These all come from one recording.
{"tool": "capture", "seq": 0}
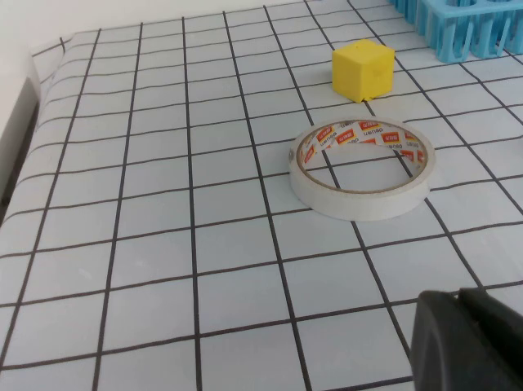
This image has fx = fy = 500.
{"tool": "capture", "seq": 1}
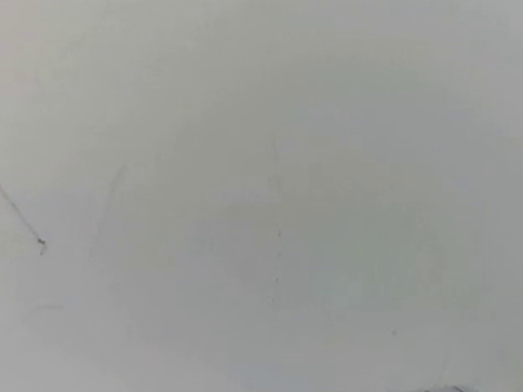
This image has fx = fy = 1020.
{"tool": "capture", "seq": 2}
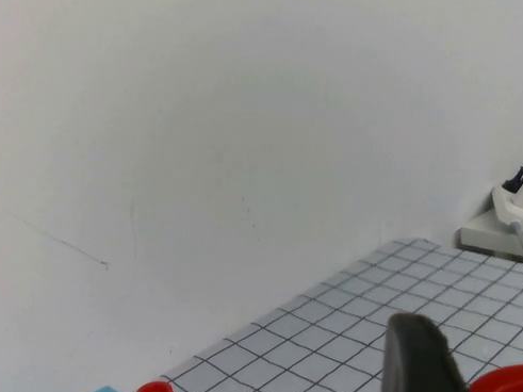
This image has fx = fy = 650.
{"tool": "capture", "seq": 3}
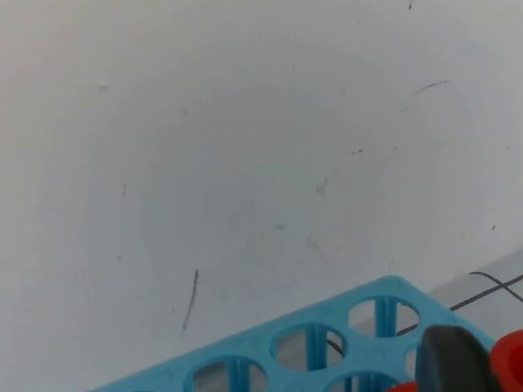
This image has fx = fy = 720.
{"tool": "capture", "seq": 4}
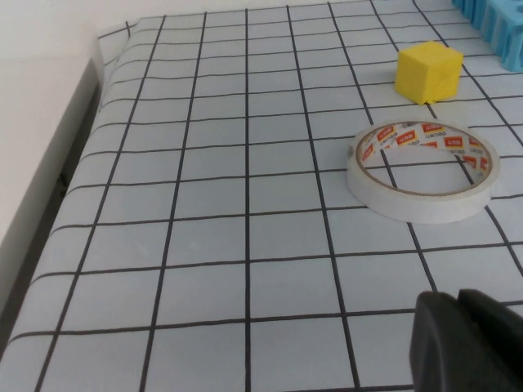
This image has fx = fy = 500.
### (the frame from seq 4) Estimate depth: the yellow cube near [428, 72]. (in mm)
Approximately 388 mm.

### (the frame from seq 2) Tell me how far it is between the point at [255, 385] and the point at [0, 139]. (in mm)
It's about 350 mm.

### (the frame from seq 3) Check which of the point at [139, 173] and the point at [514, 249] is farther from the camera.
the point at [514, 249]

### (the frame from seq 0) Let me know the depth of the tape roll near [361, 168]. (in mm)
It's roughly 346 mm from the lens.

